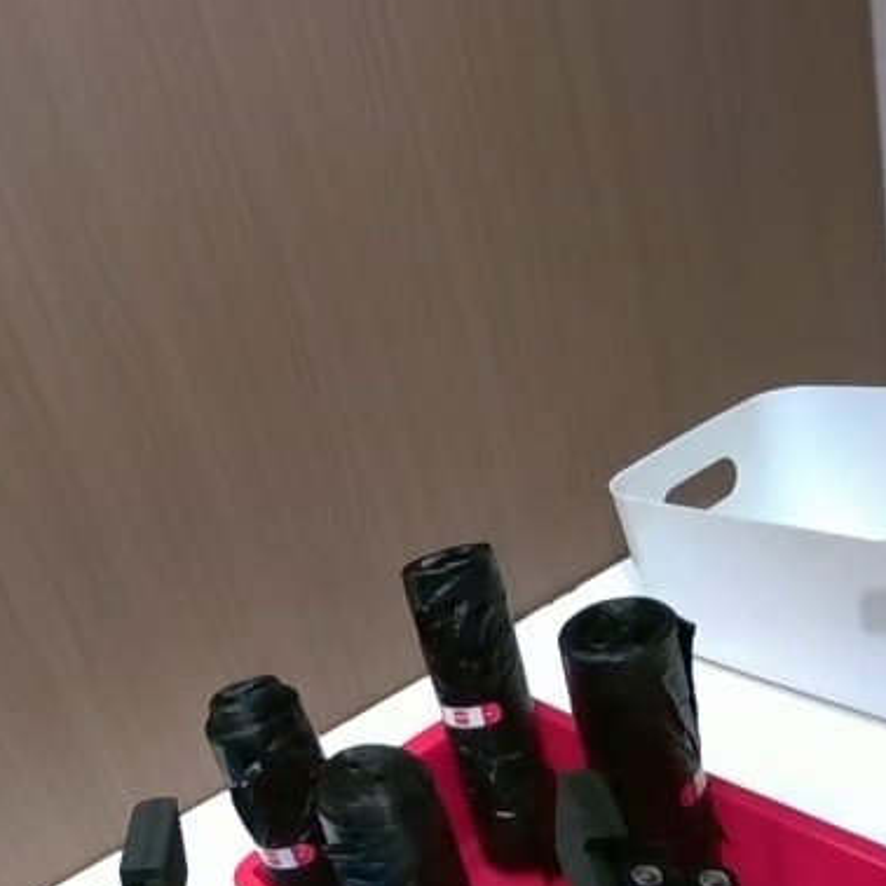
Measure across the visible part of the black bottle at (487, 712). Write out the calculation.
Actual size: about 4.2 cm
Endpoints: (447, 724), (530, 701)
Size in the image = sqrt((530 - 447)^2 + (724 - 701)^2) = 86 px
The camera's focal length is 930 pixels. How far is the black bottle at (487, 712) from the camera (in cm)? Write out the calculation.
Distance = focal length * actual size / size in the image = 930 * 4.2 / 86 = 45.4 cm
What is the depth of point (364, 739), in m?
0.625
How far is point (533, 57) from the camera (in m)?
0.614
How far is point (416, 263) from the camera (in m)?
0.603
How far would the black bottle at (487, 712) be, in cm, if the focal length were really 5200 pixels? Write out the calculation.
Distance = focal length * actual size / size in the image = 5200 * 4.2 / 86 = 254.0 cm
